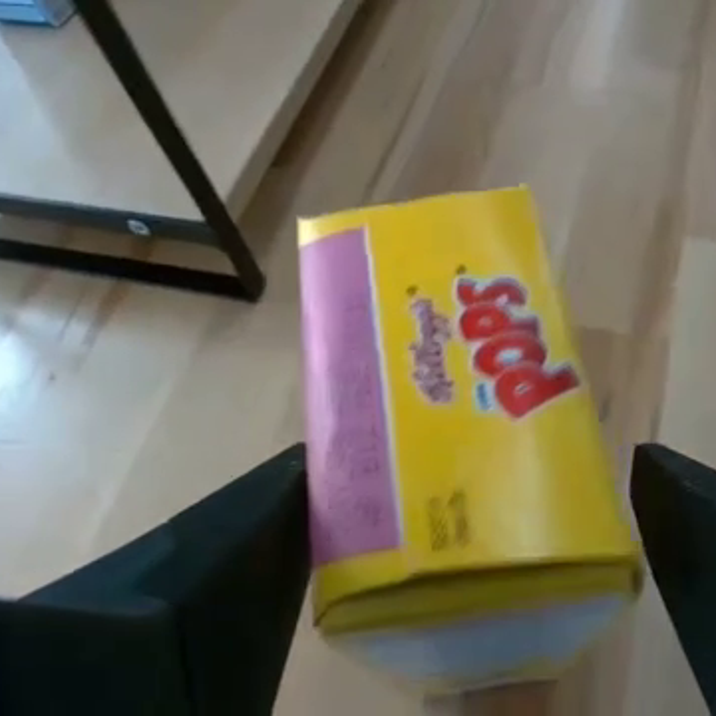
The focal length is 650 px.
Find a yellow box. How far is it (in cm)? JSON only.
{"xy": [478, 553], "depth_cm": 7.6}
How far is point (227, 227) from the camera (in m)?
0.23
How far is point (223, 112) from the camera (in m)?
0.26
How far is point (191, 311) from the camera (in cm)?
26.4
